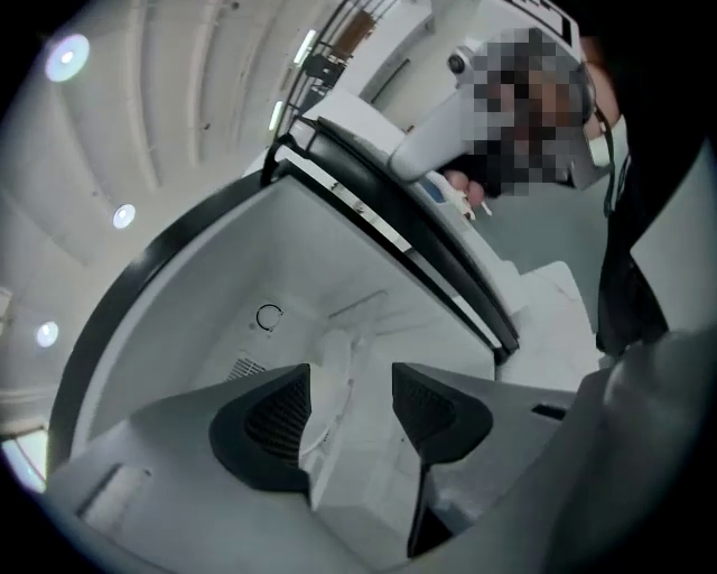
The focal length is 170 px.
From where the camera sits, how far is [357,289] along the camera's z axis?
0.696 ft

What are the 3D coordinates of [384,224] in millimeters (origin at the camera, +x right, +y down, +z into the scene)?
(27, -62, 165)

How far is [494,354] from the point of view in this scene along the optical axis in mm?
275

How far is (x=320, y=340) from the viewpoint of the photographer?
28.5 centimetres

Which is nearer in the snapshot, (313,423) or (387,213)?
(387,213)

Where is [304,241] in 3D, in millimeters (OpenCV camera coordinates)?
(-57, -47, 170)

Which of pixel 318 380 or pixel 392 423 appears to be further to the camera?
pixel 392 423

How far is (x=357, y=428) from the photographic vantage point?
0.266m

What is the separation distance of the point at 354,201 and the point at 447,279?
13.4cm

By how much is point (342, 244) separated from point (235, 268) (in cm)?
10.5

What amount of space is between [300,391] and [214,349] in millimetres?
208

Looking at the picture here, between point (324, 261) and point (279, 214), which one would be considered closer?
point (279, 214)

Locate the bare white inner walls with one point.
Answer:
(224,292)

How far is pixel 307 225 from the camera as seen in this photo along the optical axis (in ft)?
0.503

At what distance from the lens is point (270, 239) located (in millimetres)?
170

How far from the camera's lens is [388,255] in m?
0.166

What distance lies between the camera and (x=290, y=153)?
0.370 ft

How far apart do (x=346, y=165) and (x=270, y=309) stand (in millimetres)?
233
